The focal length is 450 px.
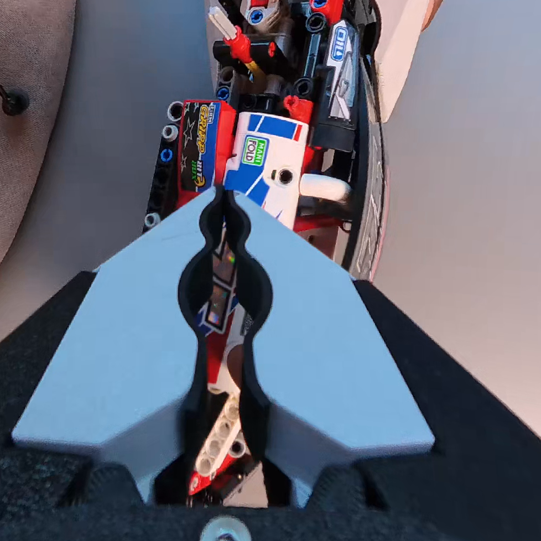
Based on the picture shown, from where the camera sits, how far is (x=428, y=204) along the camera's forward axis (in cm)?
26.5

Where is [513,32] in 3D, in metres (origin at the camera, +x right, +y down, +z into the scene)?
(0.139, -0.140, 0.260)

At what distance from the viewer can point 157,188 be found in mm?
155

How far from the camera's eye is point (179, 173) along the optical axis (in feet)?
0.508

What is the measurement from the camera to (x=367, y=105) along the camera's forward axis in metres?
0.158

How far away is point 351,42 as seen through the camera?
15.3 centimetres

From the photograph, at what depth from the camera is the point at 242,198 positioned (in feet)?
0.405

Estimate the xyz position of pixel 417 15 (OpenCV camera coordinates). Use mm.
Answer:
(56, -99, 169)

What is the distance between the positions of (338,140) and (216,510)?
0.126 metres

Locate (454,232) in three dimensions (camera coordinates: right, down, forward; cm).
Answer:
(10.3, -2.5, 26.4)

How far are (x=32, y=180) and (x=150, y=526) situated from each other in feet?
0.881

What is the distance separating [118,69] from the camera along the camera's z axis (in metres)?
0.272

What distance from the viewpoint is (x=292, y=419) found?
71 mm

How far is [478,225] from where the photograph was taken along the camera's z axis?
26.4 centimetres
